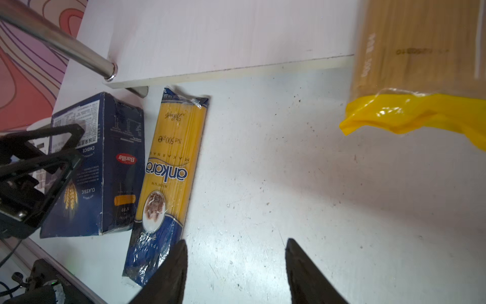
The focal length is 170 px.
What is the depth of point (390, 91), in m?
0.118
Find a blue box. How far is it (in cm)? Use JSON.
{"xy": [104, 163], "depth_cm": 24.4}
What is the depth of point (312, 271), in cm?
7.1
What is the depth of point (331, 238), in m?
0.190
